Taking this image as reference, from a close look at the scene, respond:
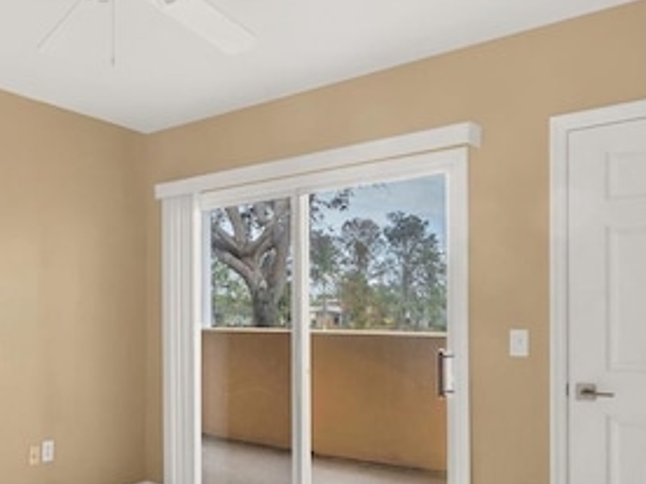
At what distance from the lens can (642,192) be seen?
2914mm

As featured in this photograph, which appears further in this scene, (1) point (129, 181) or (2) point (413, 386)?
(1) point (129, 181)

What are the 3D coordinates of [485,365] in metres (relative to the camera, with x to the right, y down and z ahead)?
(0.74, 0.61, 3.14)

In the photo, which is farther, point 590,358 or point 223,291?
point 223,291

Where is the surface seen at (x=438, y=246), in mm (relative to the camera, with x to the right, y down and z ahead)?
(553, 45, 3396)

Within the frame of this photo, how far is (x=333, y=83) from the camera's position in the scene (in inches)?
146

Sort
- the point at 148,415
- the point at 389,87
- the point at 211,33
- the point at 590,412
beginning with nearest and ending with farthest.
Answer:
1. the point at 211,33
2. the point at 590,412
3. the point at 389,87
4. the point at 148,415

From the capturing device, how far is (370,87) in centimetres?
360

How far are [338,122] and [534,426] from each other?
6.14ft

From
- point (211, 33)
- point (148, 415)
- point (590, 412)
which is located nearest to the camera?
point (211, 33)

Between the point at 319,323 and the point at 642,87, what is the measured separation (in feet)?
6.10

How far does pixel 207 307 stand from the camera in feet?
13.6

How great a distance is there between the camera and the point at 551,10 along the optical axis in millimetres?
3057

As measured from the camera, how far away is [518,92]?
3.21 m

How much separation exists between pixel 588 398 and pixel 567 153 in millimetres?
1075

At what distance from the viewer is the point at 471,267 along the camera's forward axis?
3231 millimetres

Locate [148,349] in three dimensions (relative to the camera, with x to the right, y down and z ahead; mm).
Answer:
(-1267, 778, 4312)

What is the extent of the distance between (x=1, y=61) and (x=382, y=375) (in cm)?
272

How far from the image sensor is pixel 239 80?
142 inches

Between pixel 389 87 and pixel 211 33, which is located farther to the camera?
pixel 389 87

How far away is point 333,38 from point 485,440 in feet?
6.72

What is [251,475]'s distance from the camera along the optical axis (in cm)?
390

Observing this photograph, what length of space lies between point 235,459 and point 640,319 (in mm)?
2428
